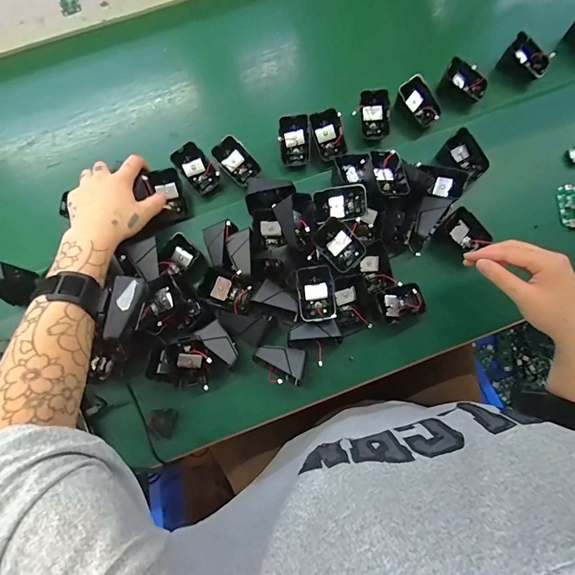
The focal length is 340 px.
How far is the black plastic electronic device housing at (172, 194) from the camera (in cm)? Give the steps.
Endpoints: (161, 169), (176, 222)
Actual size ≈ 7.9 cm
Size in pixels = sqrt((176 - 161)^2 + (222 - 169)^2) = 55 px
Distance from the camera = focal length * actual size / size in pixels = 340 * 7.9 / 55 = 48.8 cm
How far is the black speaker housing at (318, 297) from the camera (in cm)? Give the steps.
Endpoints: (316, 265), (316, 322)
Actual size ≈ 7.3 cm
Size in pixels = 322 - 265 = 57 px
Distance from the camera = focal length * actual size / size in pixels = 340 * 7.3 / 57 = 43.5 cm
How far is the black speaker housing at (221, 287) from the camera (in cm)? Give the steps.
Endpoints: (199, 283), (250, 300)
Actual size ≈ 7.0 cm
Size in pixels = sqrt((250 - 199)^2 + (300 - 283)^2) = 54 px
Distance from the camera = focal length * actual size / size in pixels = 340 * 7.0 / 54 = 44.1 cm
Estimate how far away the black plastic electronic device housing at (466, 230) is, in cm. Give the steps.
Endpoints: (451, 212), (485, 246)
Actual size ≈ 6.5 cm
Size in pixels = sqrt((485 - 451)^2 + (246 - 212)^2) = 48 px
Distance from the camera = focal length * actual size / size in pixels = 340 * 6.5 / 48 = 46.0 cm
